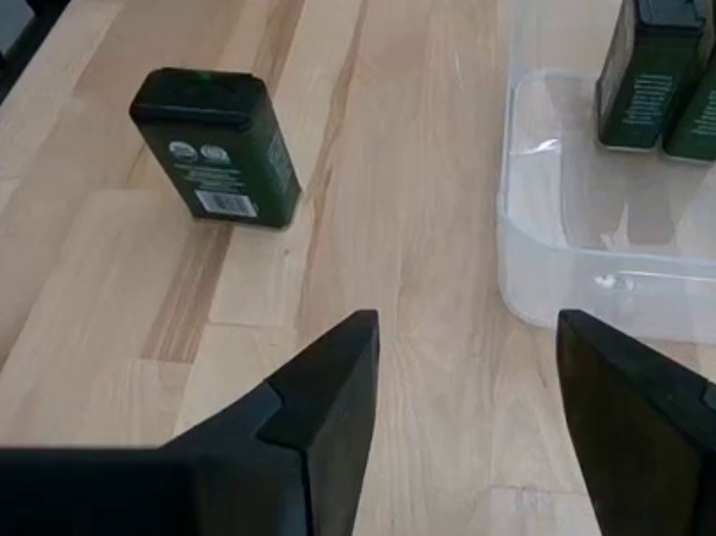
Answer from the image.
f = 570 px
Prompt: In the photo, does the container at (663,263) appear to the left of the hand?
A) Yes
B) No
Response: B

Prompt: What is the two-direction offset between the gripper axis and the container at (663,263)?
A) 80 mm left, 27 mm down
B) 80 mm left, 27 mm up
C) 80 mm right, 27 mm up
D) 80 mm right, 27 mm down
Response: D

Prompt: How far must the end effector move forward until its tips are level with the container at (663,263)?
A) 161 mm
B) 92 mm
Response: B

